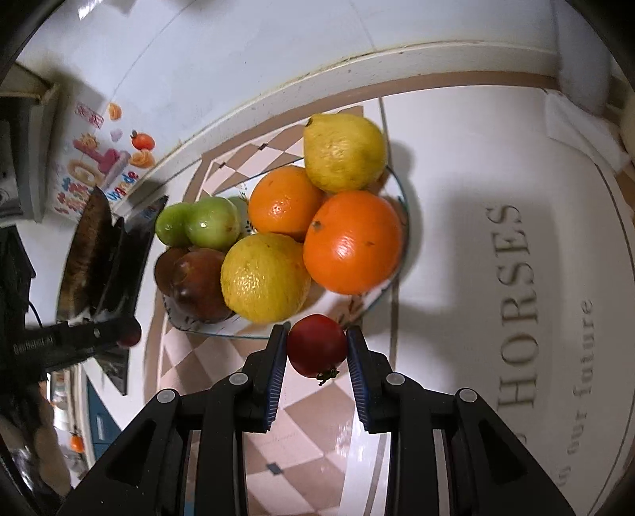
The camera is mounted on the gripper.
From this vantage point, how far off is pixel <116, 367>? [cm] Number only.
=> 33.1
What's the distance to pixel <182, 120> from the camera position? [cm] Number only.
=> 31.6
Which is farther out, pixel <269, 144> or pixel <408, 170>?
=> pixel <269, 144>
